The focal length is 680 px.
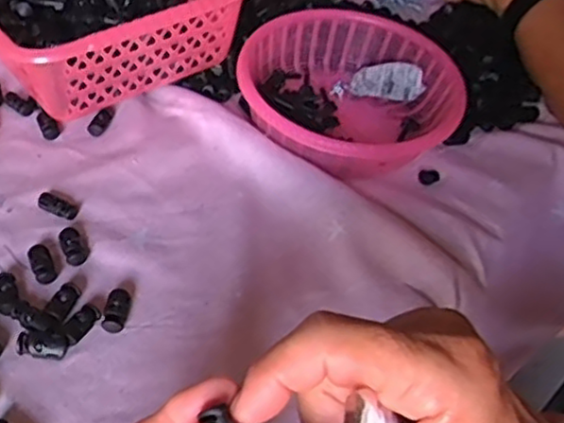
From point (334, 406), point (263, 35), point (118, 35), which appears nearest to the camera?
point (334, 406)

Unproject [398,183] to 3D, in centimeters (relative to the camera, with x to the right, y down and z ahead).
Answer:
(8.2, -2.0, 53.5)

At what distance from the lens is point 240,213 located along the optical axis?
48.0 centimetres

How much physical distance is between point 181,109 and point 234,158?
0.071 metres

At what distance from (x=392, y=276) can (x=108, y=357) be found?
19.0cm

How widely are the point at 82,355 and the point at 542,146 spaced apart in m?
0.408

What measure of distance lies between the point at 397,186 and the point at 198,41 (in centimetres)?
18.8

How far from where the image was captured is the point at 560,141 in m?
0.605

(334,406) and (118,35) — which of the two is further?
(118,35)

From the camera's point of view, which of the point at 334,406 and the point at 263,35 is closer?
the point at 334,406

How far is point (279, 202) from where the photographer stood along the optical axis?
48.8 centimetres

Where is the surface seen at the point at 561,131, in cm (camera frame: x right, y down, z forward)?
(22.0, -6.3, 61.3)

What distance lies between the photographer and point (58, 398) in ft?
1.123

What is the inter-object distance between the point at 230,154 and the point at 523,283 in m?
0.241

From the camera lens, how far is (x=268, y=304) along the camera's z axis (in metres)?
0.421

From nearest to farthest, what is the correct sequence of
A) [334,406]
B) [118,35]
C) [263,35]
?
1. [334,406]
2. [118,35]
3. [263,35]

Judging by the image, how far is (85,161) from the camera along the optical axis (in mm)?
492

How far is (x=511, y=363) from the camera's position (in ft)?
1.903

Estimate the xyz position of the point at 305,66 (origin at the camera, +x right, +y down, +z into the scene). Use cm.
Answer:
(1.6, -12.3, 60.8)

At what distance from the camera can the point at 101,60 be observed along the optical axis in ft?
1.583

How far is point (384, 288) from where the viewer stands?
0.447 meters

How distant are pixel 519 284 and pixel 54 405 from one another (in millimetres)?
361
